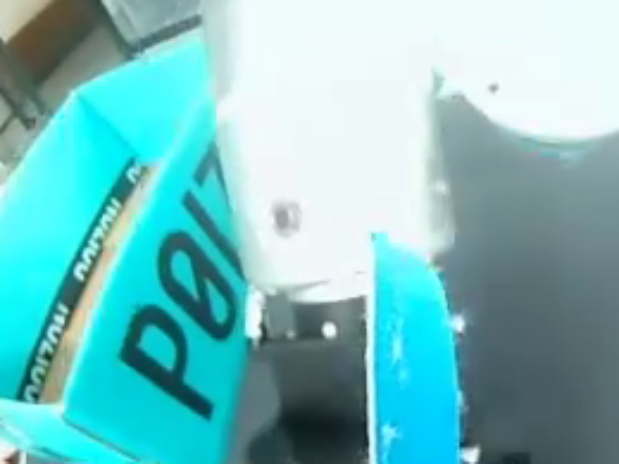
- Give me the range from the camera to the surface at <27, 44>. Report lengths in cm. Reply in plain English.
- The surface at <27, 44> appears at a camera distance of 315.8 centimetres.
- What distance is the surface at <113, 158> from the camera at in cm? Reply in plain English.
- The camera is separated from the surface at <113, 158> by 62.3 centimetres.
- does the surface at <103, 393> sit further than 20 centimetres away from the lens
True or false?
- true
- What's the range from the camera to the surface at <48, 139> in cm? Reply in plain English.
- The surface at <48, 139> sits 54.2 centimetres from the camera.
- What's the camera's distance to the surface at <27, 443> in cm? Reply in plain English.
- The picture puts the surface at <27, 443> at a depth of 36.2 centimetres.
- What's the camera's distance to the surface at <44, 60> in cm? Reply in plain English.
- Relative to the camera, the surface at <44, 60> sits at a depth of 334.9 centimetres.
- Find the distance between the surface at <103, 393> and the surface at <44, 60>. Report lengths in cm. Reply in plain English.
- The distance of the surface at <103, 393> from the surface at <44, 60> is about 393.6 centimetres.
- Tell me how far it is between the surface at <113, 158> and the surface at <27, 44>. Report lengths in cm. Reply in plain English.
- From the surface at <113, 158> to the surface at <27, 44> it is 344.1 centimetres.
